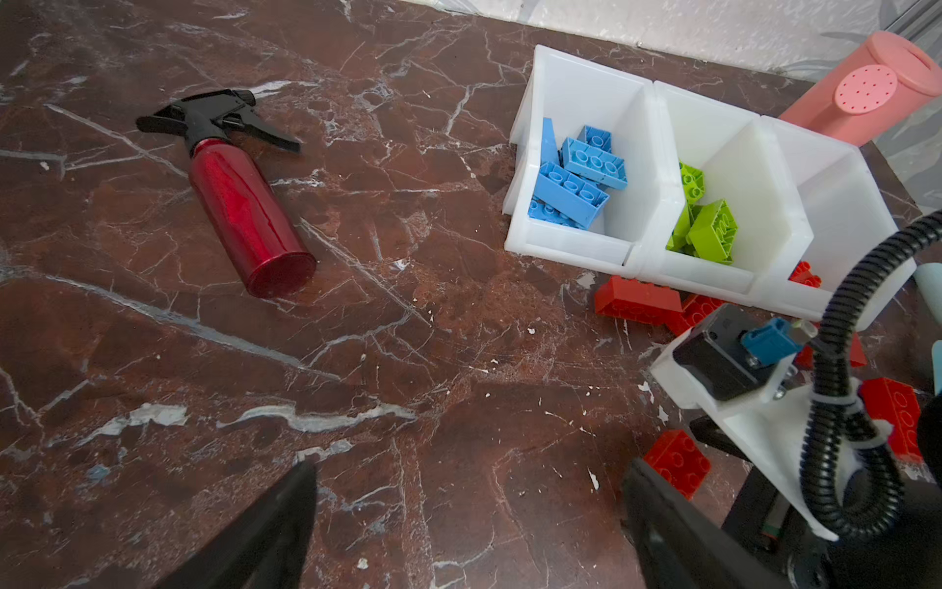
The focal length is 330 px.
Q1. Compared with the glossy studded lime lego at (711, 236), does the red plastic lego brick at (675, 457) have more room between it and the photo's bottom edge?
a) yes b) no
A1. b

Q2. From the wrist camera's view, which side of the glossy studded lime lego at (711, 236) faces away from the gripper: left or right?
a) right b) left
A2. a

